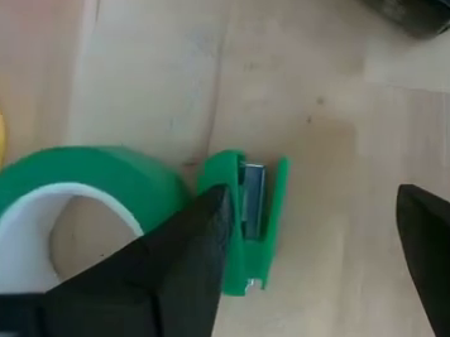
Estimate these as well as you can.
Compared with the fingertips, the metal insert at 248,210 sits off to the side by 2.1 centimetres to the left.
